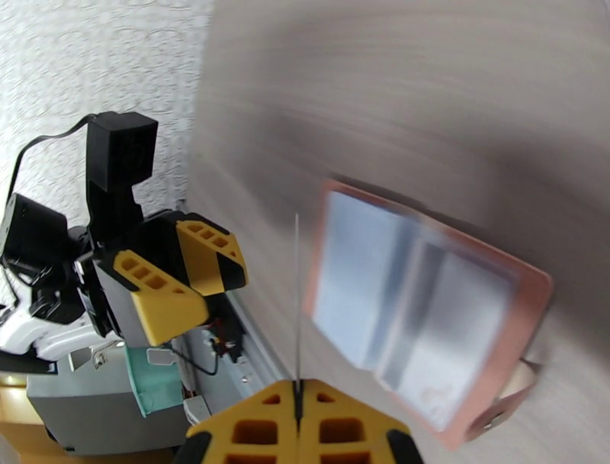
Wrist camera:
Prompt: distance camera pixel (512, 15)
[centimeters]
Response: Roughly 8.8 centimeters.

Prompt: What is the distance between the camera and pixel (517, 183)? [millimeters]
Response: Roughly 108 millimeters.

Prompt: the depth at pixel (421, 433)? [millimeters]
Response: Roughly 155 millimeters.

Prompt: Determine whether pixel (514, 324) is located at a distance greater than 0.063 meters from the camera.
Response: Yes.

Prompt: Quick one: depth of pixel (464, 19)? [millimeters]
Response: Roughly 111 millimeters.

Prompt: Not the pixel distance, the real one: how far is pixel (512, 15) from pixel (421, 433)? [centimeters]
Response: Roughly 22.6 centimeters.

